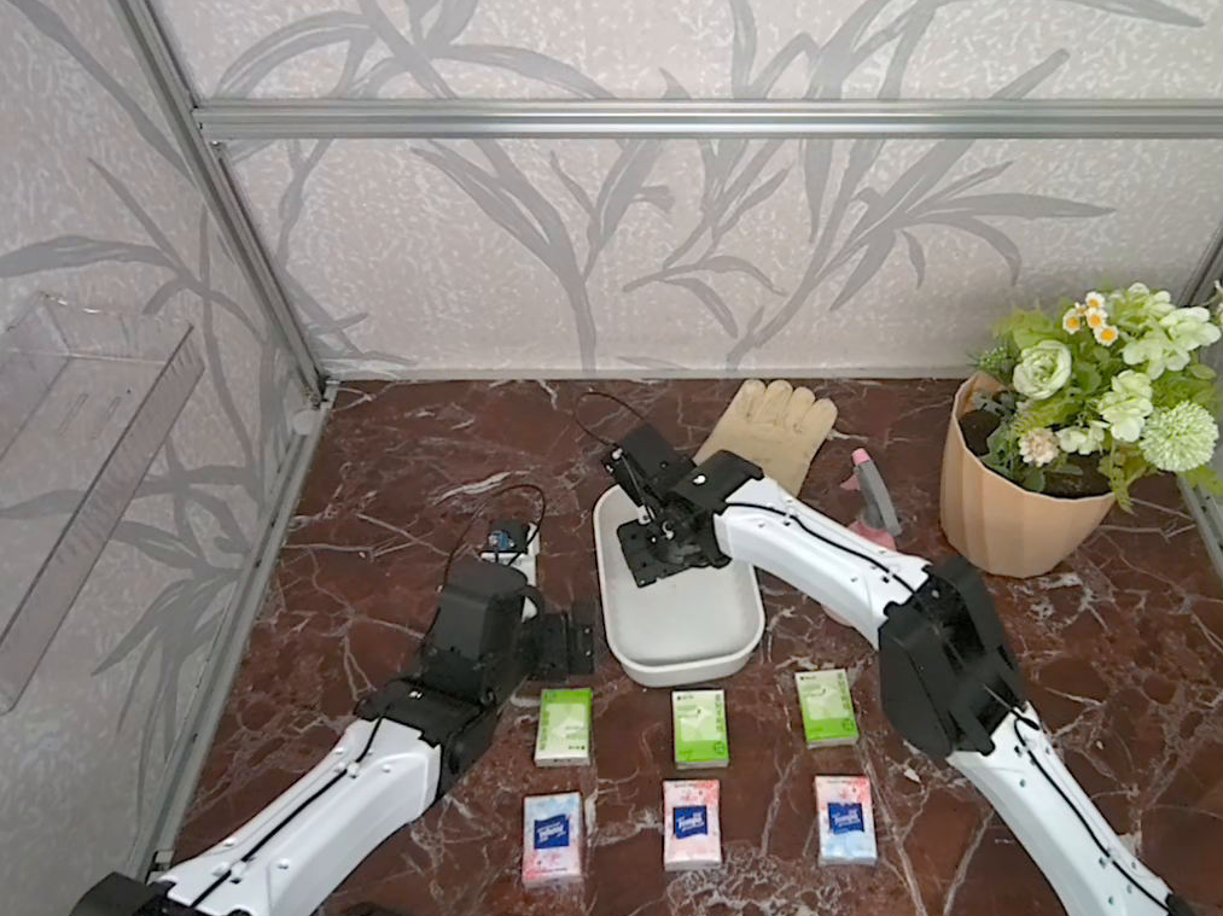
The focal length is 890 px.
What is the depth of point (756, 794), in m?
0.869
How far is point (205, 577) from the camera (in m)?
1.025
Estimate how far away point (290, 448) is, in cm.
121.4
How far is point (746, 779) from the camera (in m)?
0.884
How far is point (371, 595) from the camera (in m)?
1.014
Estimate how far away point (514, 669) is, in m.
0.729
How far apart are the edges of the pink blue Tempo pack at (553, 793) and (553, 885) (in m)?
0.077
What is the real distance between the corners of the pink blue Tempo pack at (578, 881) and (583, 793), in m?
0.075
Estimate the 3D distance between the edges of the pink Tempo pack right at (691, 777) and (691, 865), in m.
0.076
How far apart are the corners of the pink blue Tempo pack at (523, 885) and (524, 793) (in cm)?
7.8
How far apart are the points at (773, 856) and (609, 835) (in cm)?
15.6
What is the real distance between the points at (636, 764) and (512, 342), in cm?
60.5
